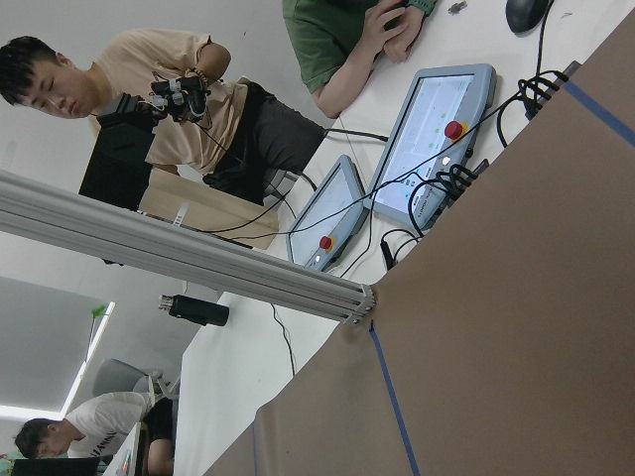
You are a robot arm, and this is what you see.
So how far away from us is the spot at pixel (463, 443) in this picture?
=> 489 mm
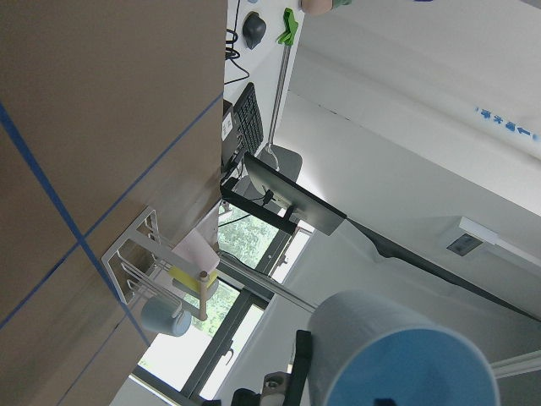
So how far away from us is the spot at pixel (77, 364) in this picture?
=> 812 mm
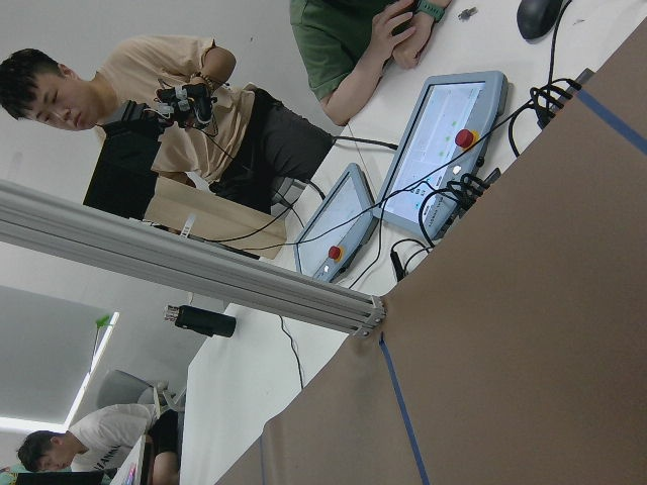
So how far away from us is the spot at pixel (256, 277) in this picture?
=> 595 mm
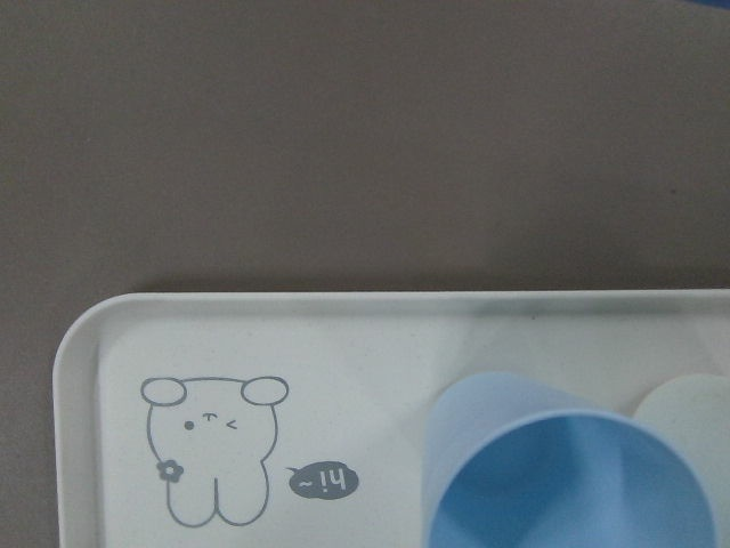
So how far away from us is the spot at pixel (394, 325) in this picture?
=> 216 mm
